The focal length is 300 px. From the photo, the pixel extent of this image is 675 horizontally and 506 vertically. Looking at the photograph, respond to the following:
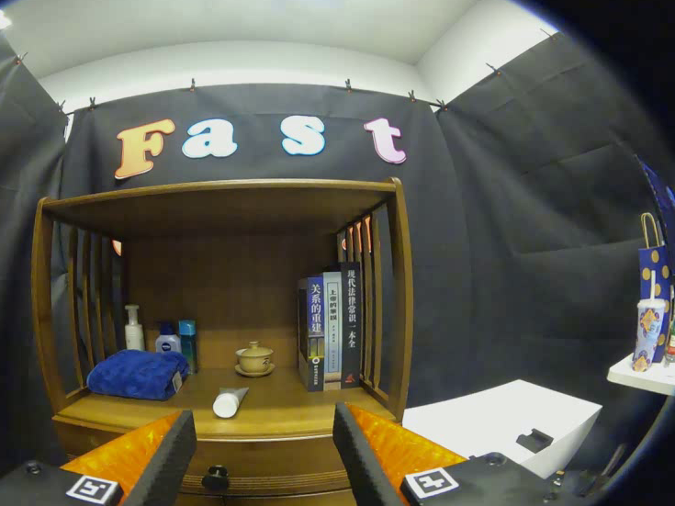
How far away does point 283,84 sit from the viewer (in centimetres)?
122.3

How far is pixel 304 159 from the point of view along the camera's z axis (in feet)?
3.75

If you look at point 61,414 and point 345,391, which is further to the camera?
point 345,391

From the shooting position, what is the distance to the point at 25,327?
2.190ft

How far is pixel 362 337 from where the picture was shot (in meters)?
0.55

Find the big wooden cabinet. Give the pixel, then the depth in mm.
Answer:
(219, 354), 660 mm

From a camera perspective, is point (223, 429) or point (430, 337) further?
point (430, 337)

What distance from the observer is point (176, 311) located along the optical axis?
652 millimetres

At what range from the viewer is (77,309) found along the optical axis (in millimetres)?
383

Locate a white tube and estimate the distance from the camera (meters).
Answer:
[229, 402], 0.389 meters

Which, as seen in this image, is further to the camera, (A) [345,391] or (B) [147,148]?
(B) [147,148]

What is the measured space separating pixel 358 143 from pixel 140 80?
4.276ft

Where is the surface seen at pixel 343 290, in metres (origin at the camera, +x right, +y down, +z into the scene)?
(0.013, 0.079, 0.557)

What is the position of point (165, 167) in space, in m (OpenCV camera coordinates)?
(-0.646, -0.415, 1.009)

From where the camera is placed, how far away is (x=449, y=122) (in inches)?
55.51

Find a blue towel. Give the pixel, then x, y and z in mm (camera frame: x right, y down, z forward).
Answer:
(138,374), at (-348, 245, 408)

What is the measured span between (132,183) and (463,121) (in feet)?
5.35

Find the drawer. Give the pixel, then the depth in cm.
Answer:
[265,466], 30.9 cm

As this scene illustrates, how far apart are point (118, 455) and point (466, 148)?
5.398 ft

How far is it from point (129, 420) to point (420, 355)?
1.07 meters

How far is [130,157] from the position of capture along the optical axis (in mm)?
1001
